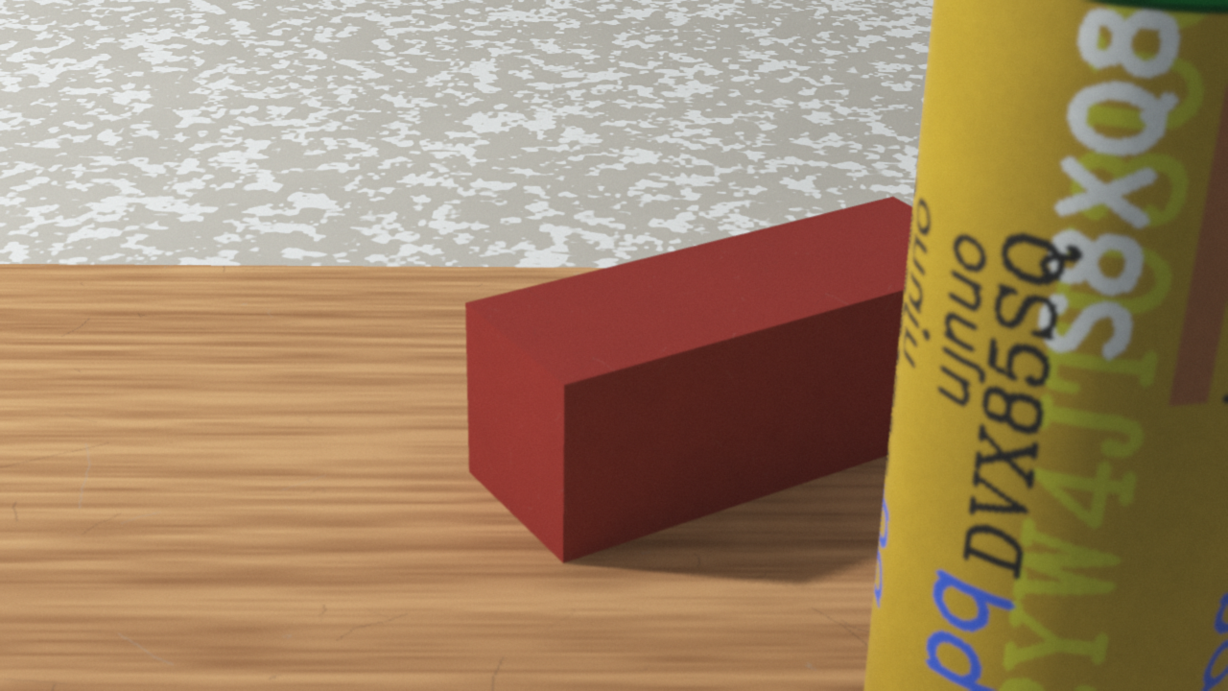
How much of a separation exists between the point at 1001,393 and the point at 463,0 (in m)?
0.424

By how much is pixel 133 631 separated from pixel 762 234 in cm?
14.5

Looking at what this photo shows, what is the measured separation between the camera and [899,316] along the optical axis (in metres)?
0.358

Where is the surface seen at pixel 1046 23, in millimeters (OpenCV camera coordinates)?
(50, -37, 215)

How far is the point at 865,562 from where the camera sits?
1.113 ft

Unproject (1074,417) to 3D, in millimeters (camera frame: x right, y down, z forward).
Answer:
(58, 9, 234)

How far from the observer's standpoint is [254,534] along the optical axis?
34.4 centimetres

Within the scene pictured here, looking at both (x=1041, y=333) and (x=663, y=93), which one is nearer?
(x=1041, y=333)

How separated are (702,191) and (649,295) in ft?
0.469

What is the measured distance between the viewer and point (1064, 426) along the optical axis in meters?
0.235

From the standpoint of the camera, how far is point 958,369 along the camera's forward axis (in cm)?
24.1

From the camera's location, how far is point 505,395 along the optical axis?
0.342 metres

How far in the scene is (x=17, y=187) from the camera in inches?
19.06

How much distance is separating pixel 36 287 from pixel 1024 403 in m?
0.271

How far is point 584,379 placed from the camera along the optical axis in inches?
12.68

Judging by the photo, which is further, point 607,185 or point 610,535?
point 607,185

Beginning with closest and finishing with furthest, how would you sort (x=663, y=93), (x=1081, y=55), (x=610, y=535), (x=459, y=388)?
(x=1081, y=55) < (x=610, y=535) < (x=459, y=388) < (x=663, y=93)
